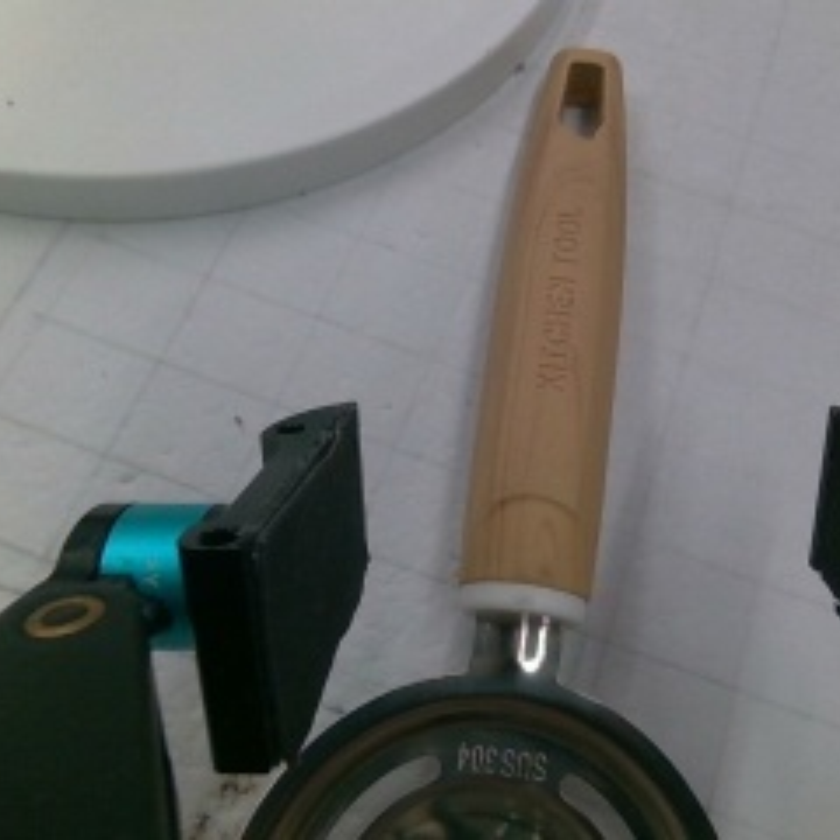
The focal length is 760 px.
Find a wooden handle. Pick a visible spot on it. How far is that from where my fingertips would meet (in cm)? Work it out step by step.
Where the fingertips would meet: pixel (583, 470), depth ≈ 11.4 cm
Wooden handle: pixel (537, 498), depth ≈ 12.0 cm
Forward = object depth - fingertip depth = 12.0 - 11.4 = 0.6 cm
Right of the fingertips ≈ -0.7 cm
Down from the fingertips ≈ 0.5 cm
Distance = √(forward² + right² + down²) = √(0.6² + (-0.7)² + 0.5²) = 1.0 cm
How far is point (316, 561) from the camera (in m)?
0.082
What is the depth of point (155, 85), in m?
0.150
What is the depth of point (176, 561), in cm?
7.5
